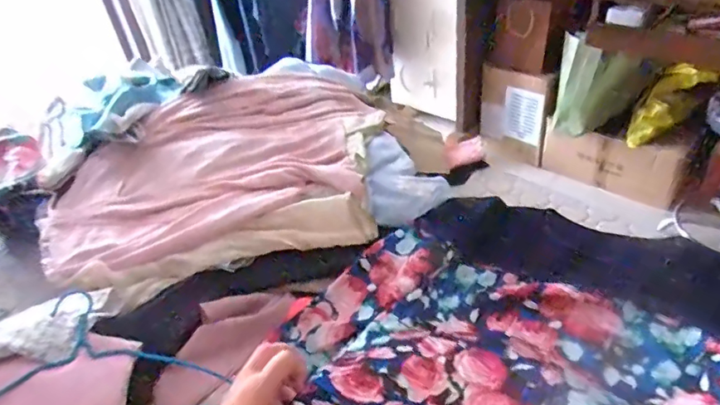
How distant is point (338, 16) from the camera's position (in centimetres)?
209.6

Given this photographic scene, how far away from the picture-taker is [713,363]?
575mm

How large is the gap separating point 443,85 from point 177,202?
158.5 cm

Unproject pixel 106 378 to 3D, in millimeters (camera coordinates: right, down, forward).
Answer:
(-289, 200, 571)

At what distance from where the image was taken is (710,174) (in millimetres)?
1481

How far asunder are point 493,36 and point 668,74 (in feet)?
1.909

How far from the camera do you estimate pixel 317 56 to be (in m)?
2.221

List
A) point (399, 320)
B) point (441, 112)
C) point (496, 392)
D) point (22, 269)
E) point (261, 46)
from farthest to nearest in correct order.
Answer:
point (261, 46) → point (441, 112) → point (22, 269) → point (399, 320) → point (496, 392)

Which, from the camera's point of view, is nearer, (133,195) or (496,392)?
(496,392)

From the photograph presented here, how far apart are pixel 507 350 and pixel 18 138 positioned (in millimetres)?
1122

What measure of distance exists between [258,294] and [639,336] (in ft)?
1.668

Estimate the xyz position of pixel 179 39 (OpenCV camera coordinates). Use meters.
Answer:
(-0.934, -0.844, 2.621)

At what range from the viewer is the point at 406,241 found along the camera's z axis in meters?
0.755

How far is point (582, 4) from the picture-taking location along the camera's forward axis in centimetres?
150.9

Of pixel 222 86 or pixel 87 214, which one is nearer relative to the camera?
pixel 87 214

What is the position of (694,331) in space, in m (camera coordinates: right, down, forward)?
(0.419, 0.162, 0.623)

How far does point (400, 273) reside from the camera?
0.715 meters

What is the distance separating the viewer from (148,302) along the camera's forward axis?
2.278 ft

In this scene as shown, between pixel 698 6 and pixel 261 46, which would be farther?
pixel 261 46

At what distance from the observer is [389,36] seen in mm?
2147

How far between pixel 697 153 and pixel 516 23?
2.309 feet

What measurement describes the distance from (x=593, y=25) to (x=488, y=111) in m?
0.562

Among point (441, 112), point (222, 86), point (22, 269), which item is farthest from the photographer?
point (441, 112)
